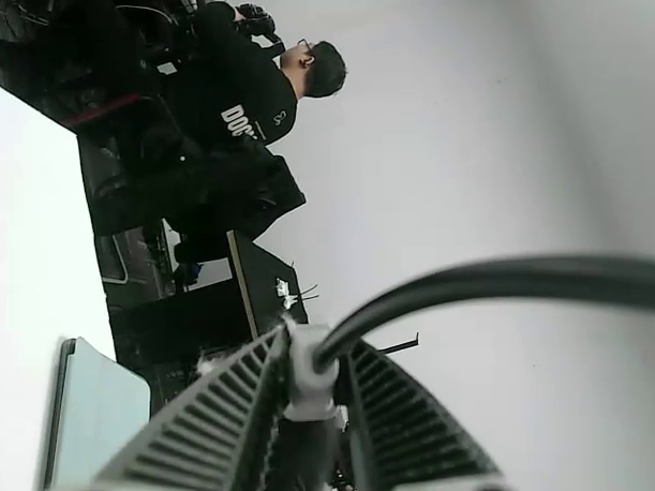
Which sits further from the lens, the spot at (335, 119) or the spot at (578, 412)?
The spot at (335, 119).
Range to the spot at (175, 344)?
1.83 m.
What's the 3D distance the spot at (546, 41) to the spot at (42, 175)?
2.81 m.
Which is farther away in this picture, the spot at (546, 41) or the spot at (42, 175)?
The spot at (546, 41).
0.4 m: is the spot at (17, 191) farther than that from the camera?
Yes.
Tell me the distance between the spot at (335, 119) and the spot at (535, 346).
1.63 m.
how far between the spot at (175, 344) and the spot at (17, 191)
1.29 m.
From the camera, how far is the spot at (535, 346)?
2.45 m.
